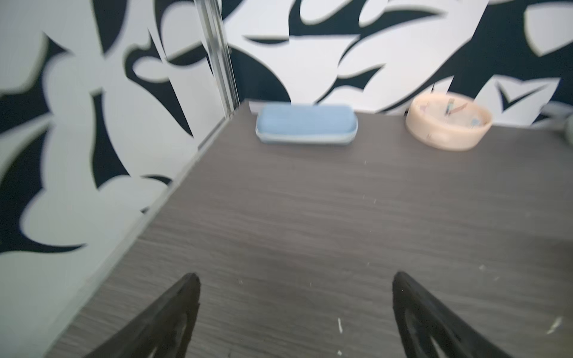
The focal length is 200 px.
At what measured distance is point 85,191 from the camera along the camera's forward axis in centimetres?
24.9

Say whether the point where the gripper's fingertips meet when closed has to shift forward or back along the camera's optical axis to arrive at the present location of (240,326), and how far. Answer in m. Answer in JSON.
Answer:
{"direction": "forward", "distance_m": 0.078}

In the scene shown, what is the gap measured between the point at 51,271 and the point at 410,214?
0.424 meters

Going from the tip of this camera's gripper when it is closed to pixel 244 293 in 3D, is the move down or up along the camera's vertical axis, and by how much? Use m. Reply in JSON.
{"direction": "down", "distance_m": 0.055}

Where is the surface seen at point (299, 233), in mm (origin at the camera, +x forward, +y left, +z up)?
(235, -13, -63)

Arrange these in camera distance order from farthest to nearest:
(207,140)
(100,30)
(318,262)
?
1. (207,140)
2. (100,30)
3. (318,262)

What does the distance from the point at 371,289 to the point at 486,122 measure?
0.350 metres

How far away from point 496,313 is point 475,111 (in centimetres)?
33.9

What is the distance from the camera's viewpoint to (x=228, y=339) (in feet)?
0.549

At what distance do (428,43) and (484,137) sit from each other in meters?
0.190

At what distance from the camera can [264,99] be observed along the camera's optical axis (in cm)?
51.0

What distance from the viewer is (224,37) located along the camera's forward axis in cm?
44.4

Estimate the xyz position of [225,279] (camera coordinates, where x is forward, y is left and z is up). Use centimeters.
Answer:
(20.1, 6.3, -9.8)

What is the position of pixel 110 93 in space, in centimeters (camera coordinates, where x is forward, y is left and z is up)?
(26.3, 23.3, 10.0)

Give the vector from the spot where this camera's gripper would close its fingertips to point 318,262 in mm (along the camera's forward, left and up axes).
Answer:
(115, -33, -36)

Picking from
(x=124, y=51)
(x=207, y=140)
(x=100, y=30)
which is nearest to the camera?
(x=100, y=30)

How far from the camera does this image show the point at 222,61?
46.1 cm

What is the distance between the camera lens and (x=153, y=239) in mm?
236

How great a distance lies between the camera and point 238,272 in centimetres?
20.6

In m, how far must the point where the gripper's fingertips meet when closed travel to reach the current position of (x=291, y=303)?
0.108

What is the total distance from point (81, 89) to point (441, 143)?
51.2cm

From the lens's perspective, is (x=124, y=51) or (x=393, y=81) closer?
(x=124, y=51)

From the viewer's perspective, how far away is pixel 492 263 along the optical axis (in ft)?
0.672

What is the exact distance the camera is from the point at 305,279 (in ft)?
0.653

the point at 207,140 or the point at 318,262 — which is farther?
the point at 207,140

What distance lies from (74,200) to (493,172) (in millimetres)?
564

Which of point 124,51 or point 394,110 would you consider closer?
point 124,51
